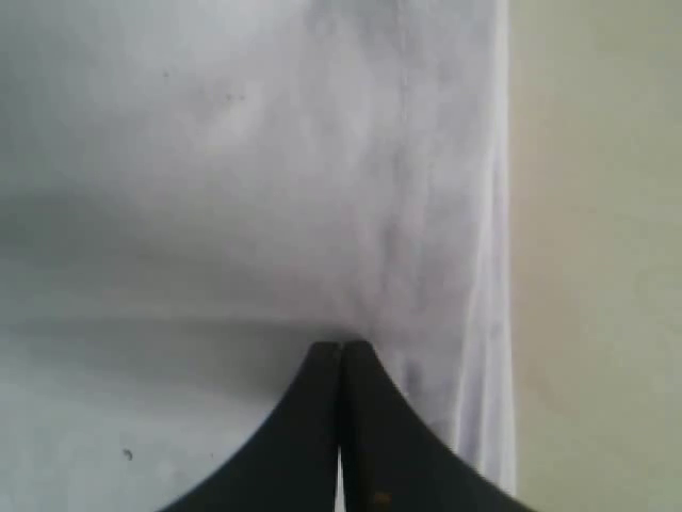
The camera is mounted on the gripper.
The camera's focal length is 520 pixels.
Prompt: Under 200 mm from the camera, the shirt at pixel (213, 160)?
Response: yep

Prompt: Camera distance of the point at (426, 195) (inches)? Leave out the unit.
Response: 4.5

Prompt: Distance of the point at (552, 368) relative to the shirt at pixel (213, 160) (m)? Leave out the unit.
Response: 0.089

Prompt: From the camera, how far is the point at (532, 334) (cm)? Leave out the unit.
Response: 12.0

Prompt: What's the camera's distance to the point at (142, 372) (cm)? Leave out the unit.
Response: 12.1

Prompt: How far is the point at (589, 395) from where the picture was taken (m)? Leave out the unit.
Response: 0.119

